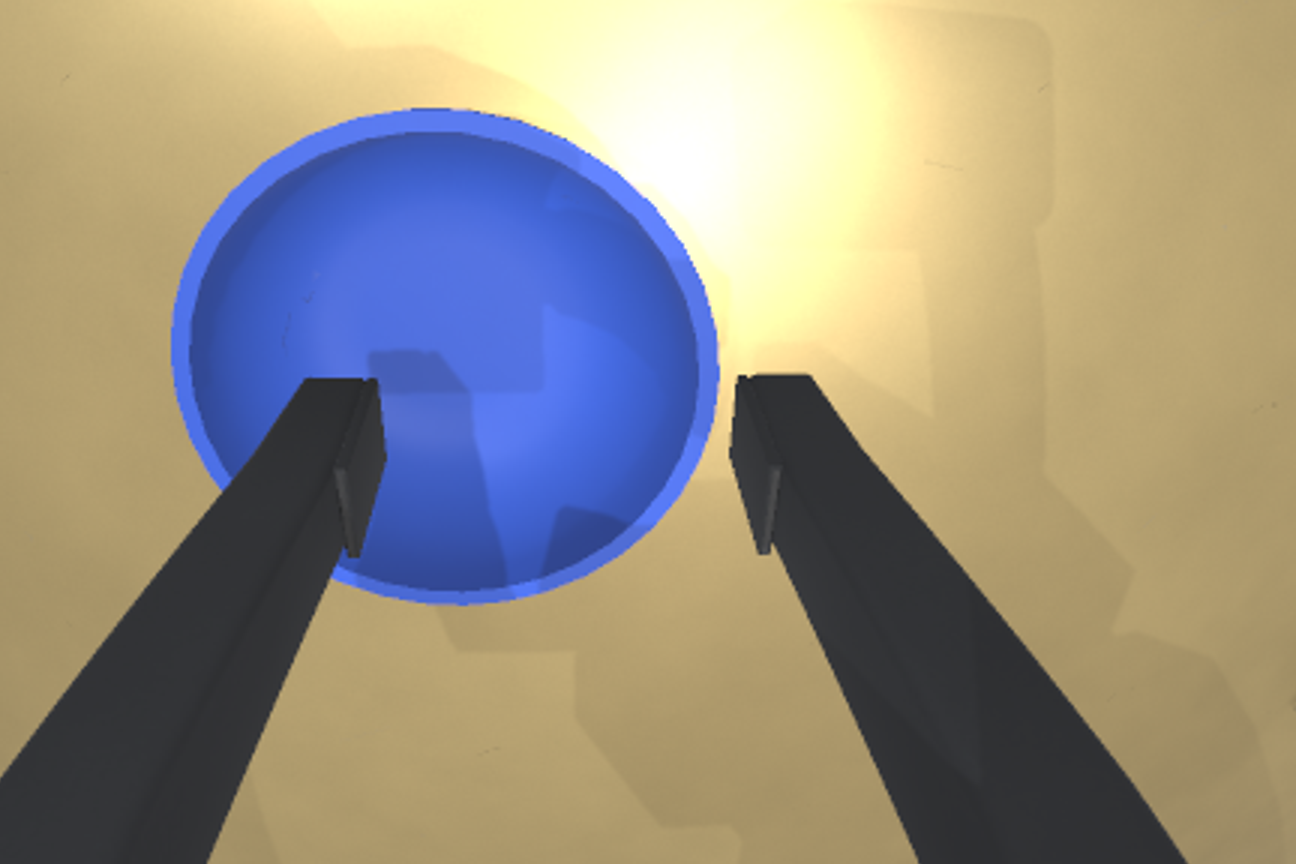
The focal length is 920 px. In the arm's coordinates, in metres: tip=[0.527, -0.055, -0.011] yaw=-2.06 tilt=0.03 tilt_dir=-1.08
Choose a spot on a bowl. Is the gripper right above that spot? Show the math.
Bowl: at (466, 343)
Where the gripper would land: (554, 345)
Gap right in the image ≈ -0.015 m
Gap up in the image ≈ 0.000 m
Image right, in the arm's axes = (cos(yaw), sin(yaw)) = (cos(-2.06), sin(-2.06)) = (-0.470, -0.883)
Image up, in the arm's axes = (-sin(yaw), cos(yaw)) = (0.883, -0.470)
Move = gap right × image right + gap up × image up = -0.015 × (-0.470, -0.883) + 0.000 × (0.883, -0.470) = (0.007, 0.013) m
New position = tip + move = (0.527, -0.055) + (0.007, 0.013) = (0.534, -0.042) m
Length of the move = √(0.007² + 0.013²) = 0.015 m
Lined up (within 0.02 m)? 0.015 < 0.02, so yes
